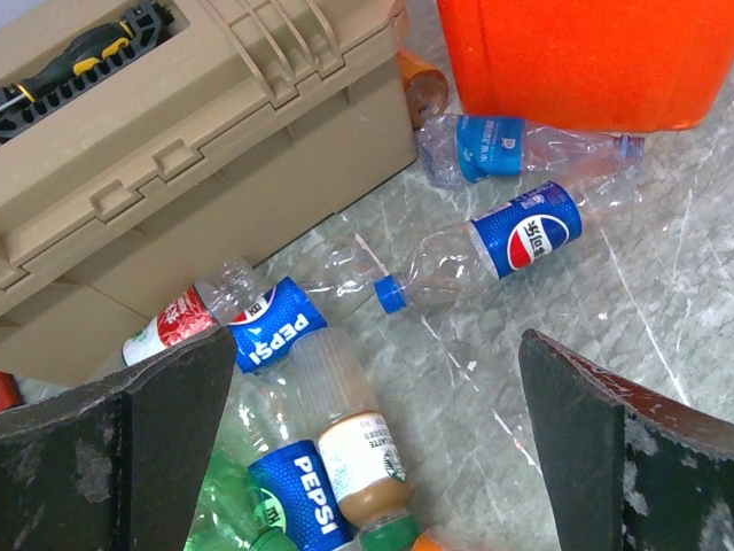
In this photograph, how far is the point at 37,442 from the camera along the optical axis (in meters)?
0.070

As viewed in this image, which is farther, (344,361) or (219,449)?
(344,361)

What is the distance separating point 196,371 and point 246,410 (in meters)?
0.266

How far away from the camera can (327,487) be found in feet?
1.150

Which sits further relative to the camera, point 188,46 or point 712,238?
point 712,238

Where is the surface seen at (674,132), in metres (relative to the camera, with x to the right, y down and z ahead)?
(0.287, -0.133, 0.441)

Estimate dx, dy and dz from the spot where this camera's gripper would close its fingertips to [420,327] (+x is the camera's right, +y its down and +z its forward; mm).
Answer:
(44, 27, 277)

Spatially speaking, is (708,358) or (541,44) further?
(541,44)

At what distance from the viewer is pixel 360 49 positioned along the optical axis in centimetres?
34.7

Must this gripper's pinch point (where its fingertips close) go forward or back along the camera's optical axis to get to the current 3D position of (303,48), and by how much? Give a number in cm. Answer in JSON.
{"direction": "forward", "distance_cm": 17.6}

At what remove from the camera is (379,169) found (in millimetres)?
481

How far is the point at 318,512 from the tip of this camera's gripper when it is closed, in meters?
0.236

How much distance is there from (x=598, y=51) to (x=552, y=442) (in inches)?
14.82

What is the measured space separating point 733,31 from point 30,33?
0.535 meters

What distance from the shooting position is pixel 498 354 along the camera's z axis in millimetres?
396

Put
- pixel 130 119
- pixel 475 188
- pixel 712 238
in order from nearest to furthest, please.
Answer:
pixel 130 119 → pixel 712 238 → pixel 475 188

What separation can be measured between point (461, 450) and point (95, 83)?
367 millimetres

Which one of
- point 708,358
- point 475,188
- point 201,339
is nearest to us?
point 201,339

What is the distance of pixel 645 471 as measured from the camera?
2.84 inches

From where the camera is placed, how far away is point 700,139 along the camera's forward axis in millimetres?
431

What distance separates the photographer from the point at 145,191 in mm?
341

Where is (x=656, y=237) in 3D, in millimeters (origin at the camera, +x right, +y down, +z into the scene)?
(244, -32, 402)

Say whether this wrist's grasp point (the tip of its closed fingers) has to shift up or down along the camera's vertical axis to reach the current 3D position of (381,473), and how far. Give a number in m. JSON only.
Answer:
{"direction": "down", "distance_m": 0.116}

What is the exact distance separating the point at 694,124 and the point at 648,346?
8.75 inches

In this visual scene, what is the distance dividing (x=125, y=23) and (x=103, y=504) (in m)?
0.378

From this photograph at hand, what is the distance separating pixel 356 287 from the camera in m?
0.449

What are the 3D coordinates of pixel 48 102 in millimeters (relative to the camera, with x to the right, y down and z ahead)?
(-215, -117, 345)
